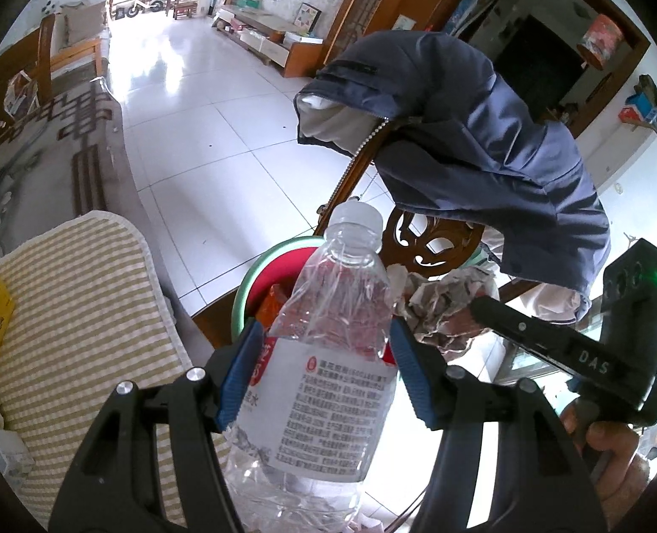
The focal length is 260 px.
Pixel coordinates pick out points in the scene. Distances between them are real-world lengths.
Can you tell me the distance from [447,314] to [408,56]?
1.143 ft

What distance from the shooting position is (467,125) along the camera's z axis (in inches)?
10.30

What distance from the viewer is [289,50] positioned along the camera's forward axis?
1.65 m

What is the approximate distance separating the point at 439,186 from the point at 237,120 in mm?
1546

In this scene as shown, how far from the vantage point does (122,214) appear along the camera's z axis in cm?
20.7

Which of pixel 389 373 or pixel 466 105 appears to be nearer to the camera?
pixel 389 373

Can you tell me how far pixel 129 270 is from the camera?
0.613 ft

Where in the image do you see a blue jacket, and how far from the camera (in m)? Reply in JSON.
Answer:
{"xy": [477, 138], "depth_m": 0.264}

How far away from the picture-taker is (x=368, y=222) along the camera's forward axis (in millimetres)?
137

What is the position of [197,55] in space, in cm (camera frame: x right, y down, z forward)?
(-131.7, -209.2, 169.9)

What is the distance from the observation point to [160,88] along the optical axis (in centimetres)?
135.3

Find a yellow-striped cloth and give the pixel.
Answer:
(75, 308)

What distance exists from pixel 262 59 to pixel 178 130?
143.1 centimetres

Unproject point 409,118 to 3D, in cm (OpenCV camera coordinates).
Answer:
(12.4, -22.5, 33.9)

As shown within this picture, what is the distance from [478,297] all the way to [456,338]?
0.112 feet

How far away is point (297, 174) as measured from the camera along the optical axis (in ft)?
4.50

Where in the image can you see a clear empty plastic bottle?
(329,371)

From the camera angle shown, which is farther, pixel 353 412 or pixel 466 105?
pixel 466 105

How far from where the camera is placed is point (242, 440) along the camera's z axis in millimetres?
89

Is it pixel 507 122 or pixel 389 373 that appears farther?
pixel 507 122
